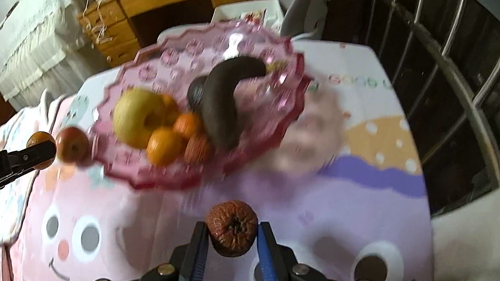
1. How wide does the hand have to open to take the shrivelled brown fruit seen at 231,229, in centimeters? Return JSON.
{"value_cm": 2.8}
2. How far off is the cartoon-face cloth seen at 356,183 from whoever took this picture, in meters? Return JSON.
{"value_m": 0.214}
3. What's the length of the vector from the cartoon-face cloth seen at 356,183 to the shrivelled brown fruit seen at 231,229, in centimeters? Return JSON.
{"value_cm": 17.0}
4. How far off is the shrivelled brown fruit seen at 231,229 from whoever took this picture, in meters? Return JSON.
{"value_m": 0.115}
